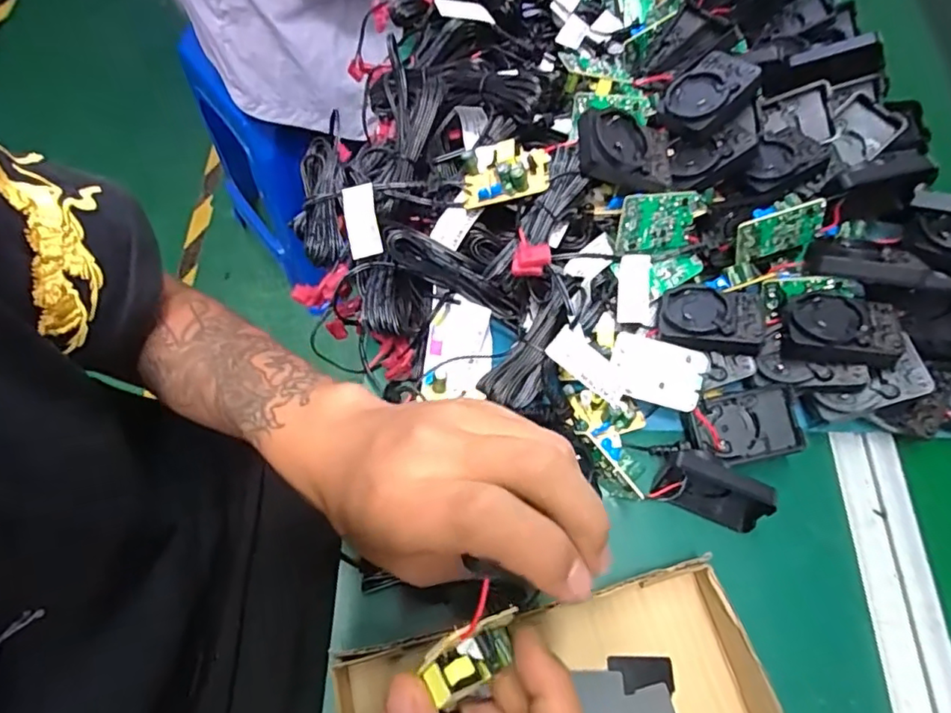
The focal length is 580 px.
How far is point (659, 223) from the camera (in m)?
0.353
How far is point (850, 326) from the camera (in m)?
0.323
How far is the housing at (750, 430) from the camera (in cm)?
33.8
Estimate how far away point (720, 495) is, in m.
0.316
